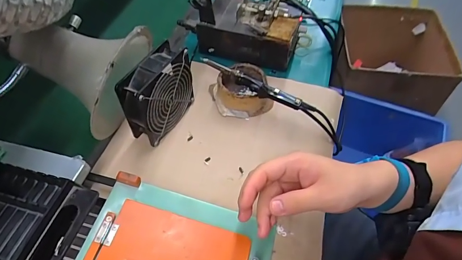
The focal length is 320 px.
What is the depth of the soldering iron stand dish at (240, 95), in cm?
55.1
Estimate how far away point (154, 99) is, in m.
0.476
